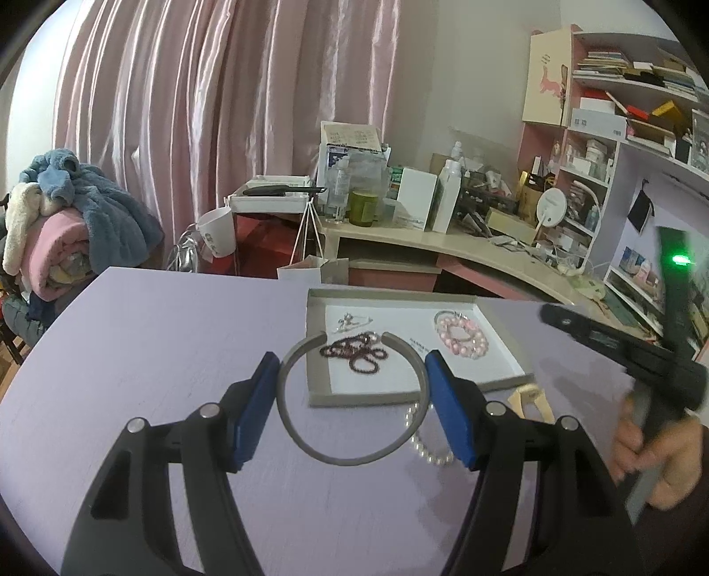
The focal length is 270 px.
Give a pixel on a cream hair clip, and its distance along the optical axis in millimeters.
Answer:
[532, 399], 275 millimeters

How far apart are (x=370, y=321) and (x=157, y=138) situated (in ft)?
3.50

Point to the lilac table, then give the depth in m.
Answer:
[155, 355], 0.273 m

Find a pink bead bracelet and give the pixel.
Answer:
[463, 339]

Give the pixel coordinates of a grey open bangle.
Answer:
(355, 459)

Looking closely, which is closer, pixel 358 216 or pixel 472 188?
pixel 358 216

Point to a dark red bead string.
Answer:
[357, 352]

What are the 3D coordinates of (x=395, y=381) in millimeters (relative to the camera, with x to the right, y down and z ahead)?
(49, 109, 308)

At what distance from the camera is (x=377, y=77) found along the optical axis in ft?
2.59

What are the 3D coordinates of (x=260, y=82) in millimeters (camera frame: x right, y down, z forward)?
(-347, -772, 753)

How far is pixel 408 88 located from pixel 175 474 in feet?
4.12

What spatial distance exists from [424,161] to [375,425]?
1.09 meters

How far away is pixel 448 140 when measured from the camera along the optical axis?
3.274ft

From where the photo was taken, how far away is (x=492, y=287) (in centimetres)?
76.4

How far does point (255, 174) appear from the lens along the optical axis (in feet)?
3.09

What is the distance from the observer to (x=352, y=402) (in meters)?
0.26

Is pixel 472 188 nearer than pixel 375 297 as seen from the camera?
No

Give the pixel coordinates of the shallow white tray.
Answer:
(319, 390)

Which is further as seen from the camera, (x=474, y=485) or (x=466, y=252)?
(x=466, y=252)

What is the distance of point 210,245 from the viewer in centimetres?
60.3

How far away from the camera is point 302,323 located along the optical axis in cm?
37.6

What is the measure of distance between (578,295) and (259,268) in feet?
3.25

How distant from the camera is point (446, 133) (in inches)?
38.59
